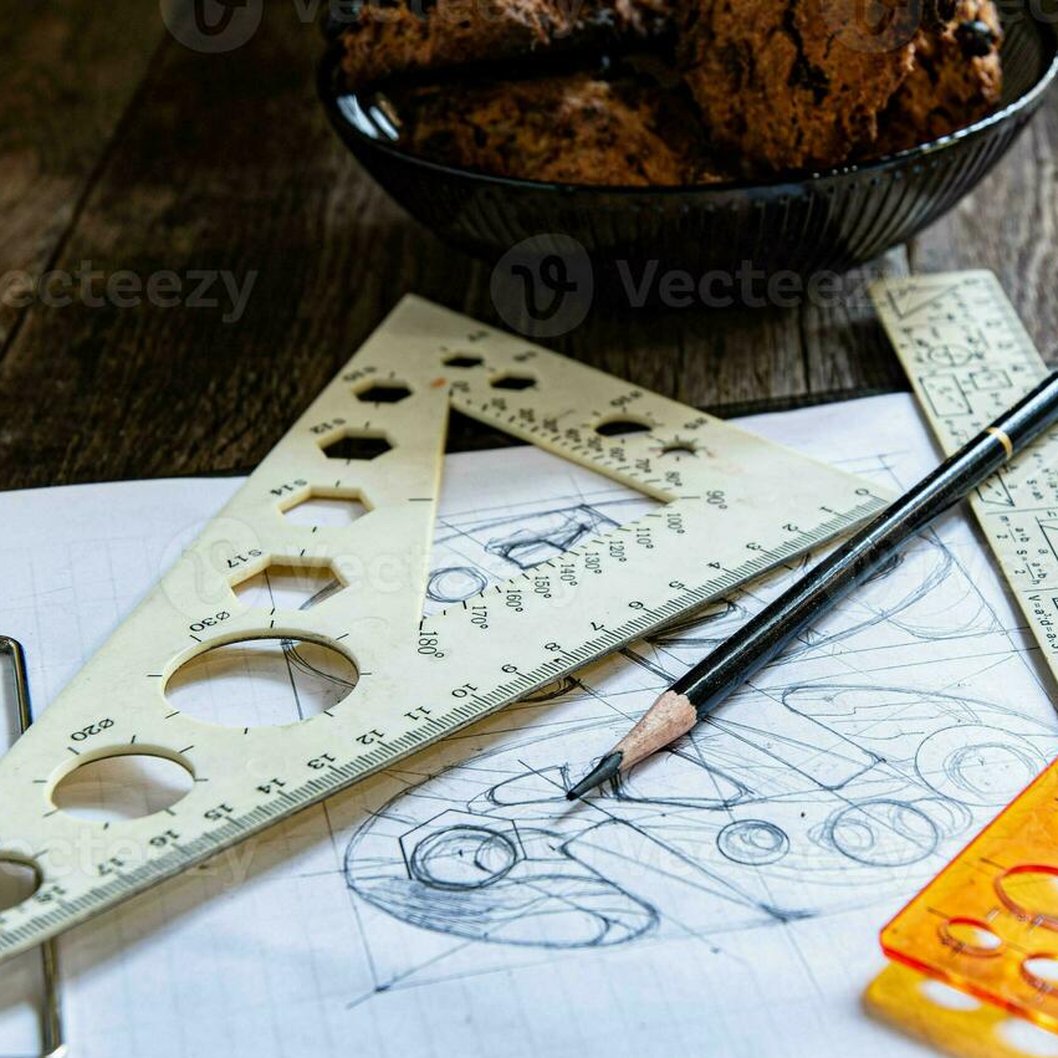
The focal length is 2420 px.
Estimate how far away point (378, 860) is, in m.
0.35
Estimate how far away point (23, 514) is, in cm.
41.3
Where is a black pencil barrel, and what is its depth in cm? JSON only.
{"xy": [873, 545], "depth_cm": 39.3}
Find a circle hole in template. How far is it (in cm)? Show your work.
Pixel: (262, 681)
Edge pixels: (165, 691), (358, 673)
Span in the image = √((358 - 165)² + (691 - 673)²) = 194 px
Real span ≈ 3.0 cm
Depth = focal length × real span / span in the image = 2420 × 3.0 / 194 = 37.4 cm
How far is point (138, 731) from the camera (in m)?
0.36
